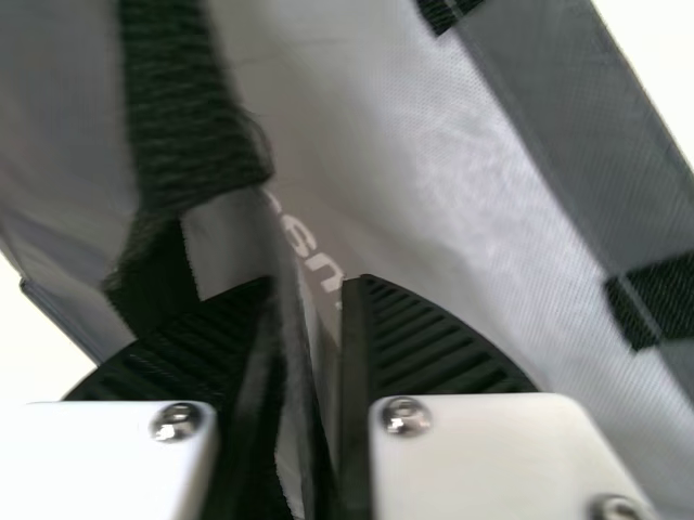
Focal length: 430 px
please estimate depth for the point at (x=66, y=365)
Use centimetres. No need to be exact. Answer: about 37cm
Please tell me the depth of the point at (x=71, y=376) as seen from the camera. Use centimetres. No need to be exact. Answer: about 37cm
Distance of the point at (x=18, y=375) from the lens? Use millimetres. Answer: about 358mm
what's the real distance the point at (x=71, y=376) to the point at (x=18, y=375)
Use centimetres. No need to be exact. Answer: about 4cm
